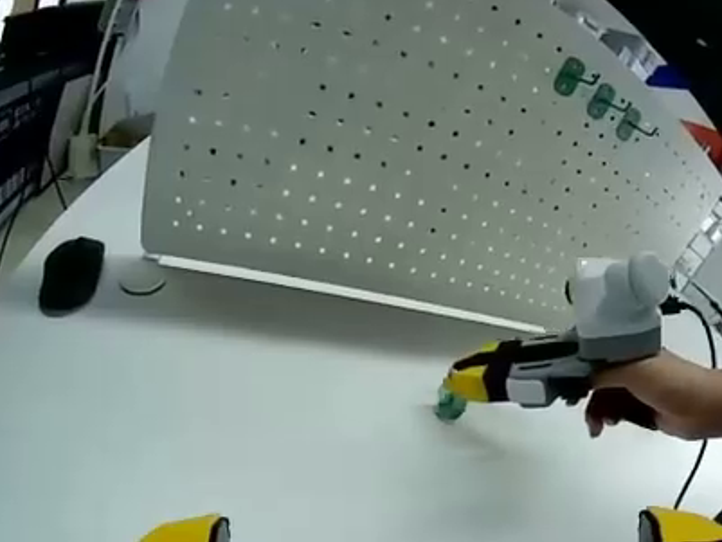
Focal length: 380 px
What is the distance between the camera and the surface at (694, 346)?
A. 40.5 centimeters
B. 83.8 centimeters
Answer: B
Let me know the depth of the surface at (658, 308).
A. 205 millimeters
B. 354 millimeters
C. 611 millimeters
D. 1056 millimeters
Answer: A
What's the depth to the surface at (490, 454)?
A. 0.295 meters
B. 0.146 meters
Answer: A
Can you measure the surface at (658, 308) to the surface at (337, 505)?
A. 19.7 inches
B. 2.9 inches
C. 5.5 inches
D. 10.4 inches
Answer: D
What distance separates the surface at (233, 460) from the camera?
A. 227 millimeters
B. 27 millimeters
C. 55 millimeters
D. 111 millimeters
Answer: A
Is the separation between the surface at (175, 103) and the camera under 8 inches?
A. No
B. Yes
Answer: A
